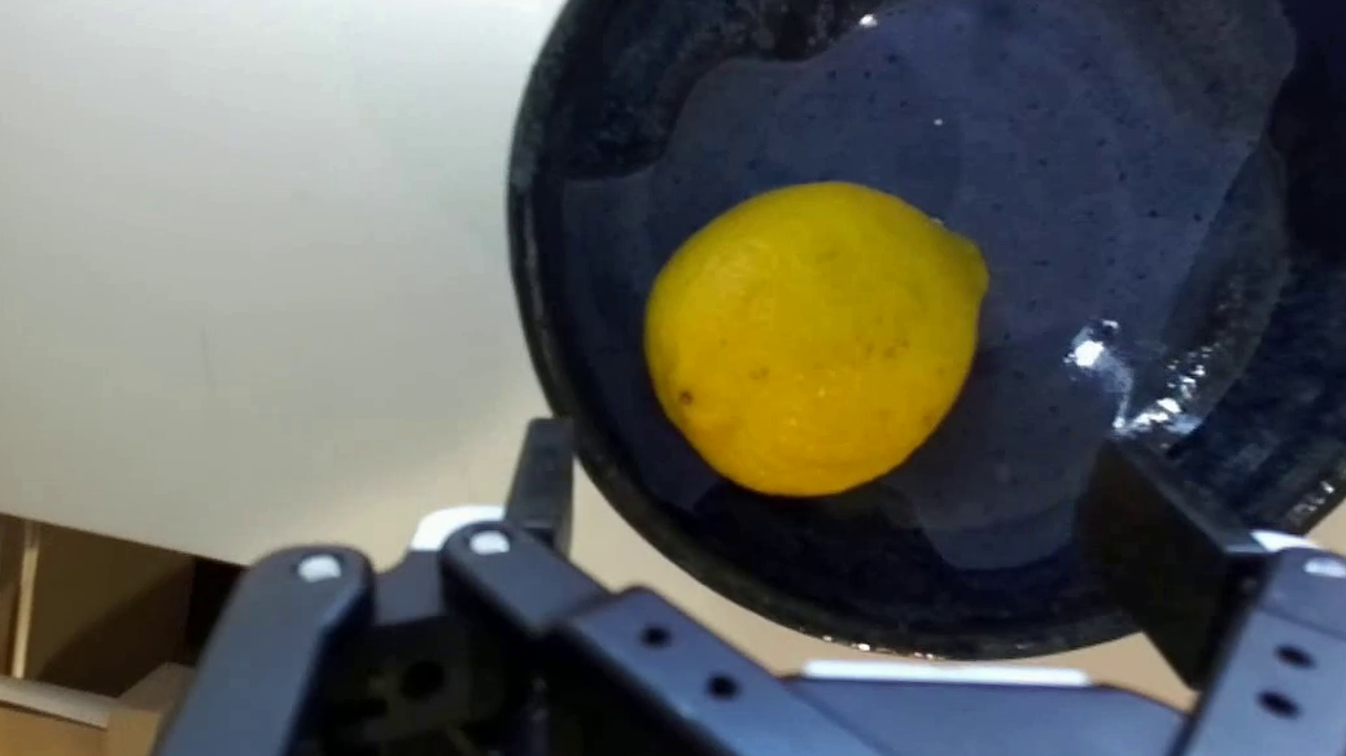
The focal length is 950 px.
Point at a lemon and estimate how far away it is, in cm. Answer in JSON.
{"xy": [817, 339], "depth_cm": 18.4}
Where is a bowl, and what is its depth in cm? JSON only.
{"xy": [1133, 139], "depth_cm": 22.9}
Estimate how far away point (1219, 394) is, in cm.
21.9
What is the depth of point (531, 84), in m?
0.189
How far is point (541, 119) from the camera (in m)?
0.192
